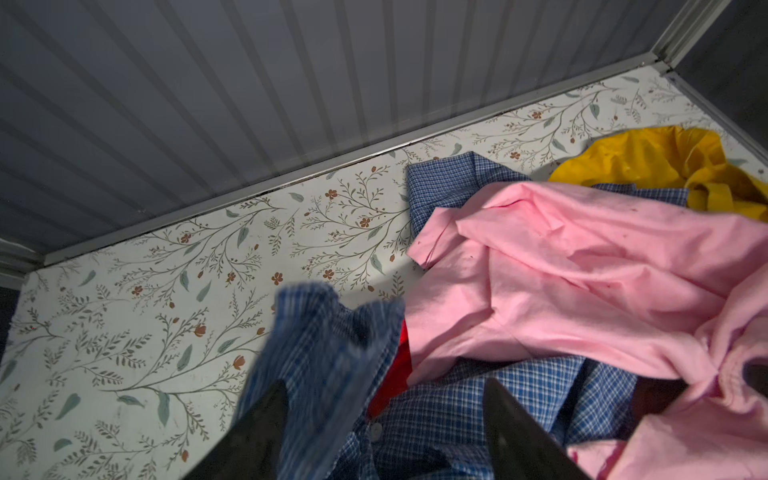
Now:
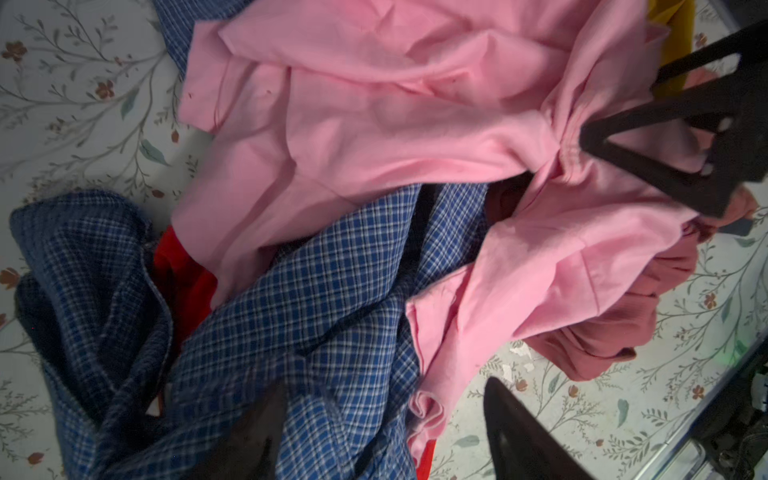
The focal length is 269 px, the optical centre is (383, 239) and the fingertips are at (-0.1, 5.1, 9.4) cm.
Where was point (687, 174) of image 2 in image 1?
out of view
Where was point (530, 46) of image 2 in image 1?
[682, 283]
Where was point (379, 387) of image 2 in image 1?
out of view
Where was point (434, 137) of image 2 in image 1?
[603, 329]
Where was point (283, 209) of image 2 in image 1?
[477, 337]
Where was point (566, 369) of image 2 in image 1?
out of view
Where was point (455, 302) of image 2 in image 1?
[605, 469]
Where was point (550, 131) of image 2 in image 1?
[707, 356]
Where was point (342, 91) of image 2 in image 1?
[524, 271]
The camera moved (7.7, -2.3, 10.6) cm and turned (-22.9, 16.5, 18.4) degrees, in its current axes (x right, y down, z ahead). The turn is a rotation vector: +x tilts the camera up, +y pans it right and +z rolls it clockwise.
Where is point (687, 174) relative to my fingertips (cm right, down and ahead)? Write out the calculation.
In image 1: out of view, so can't triangulate
Depth: about 14.9 cm
Right of the camera: about 16.8 cm
Down from the camera: about -3.4 cm
Offset = (right, down, depth) - fingertips = (16.8, -3.4, 14.9) - (-0.1, 5.1, 9.4) = (16.9, -8.5, 5.5) cm
Between the fingers? no
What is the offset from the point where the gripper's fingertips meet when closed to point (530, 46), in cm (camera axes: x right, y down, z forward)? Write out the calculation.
In image 1: (682, 283)
Lens distortion: small, but non-square pixels can throw off triangulation
Depth: about 19.6 cm
Right of the camera: about 10.7 cm
Down from the camera: about -13.2 cm
Offset = (right, down, depth) - fingertips = (10.7, -13.2, 19.6) - (-0.1, 5.1, 9.4) = (10.8, -18.3, 10.2) cm
Between the fingers? no
